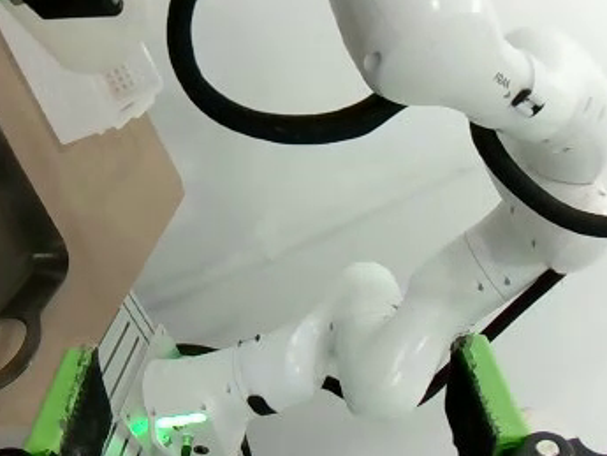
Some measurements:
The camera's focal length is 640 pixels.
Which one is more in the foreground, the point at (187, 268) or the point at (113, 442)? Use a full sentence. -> Between the point at (187, 268) and the point at (113, 442), the lens is nearest to the point at (113, 442).
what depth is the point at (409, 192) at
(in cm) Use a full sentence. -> The point at (409, 192) lies at roughly 168.8 cm from the camera.
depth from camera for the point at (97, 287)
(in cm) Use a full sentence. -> As far as I can tell, the point at (97, 287) is 63.1 cm from the camera.
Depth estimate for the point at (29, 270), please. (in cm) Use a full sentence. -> Relative to the camera, the point at (29, 270) sits at a depth of 53.3 cm.
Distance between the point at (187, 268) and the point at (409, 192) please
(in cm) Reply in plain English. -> Straight-line distance, the point at (187, 268) to the point at (409, 192): 65.3 cm.
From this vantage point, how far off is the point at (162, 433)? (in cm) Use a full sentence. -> The estimated depth of the point at (162, 433) from the camera is 89.3 cm.
